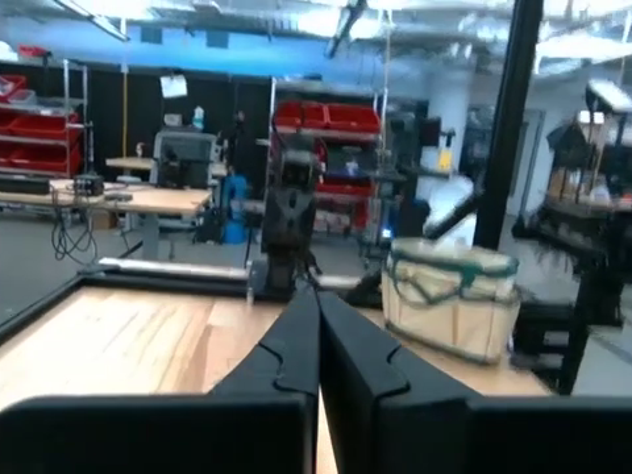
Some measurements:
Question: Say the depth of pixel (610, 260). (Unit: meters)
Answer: 0.812 m

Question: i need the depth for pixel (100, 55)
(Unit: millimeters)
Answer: 4653 mm

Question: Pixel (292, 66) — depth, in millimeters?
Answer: 4926 mm

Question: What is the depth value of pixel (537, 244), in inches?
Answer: 40.7 in

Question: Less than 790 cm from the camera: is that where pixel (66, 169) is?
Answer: yes

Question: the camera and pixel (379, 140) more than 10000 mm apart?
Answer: no

